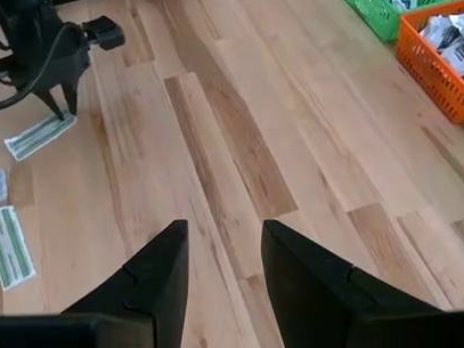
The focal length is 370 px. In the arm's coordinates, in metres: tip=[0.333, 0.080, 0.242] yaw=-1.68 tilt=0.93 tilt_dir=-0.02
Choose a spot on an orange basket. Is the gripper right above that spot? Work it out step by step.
Orange basket: pixel (447, 89)
Going straight down, the gripper lands at: (241, 347)
Offset right in the picture ≈ 0.248 m
Offset up in the picture ≈ 0.261 m
Picture right, in the arm's axes = (cos(yaw), sin(yaw)) = (cos(-1.68), sin(-1.68)) = (-0.109, -0.994)
Picture up, in the arm's axes = (-sin(yaw), cos(yaw)) = (0.994, -0.109)
Move = offset right · picture right + offset up · picture up = 0.248 · (-0.109, -0.994) + 0.261 · (0.994, -0.109) = (0.232, -0.275) m
New position = tip + move = (0.333, 0.080) + (0.232, -0.275) = (0.565, -0.195) m
Length of the move = √(0.232² + (-0.275)²) = 0.360 m
Lined up (within 0.02 m)? 0.360 ≥ 0.02, so no
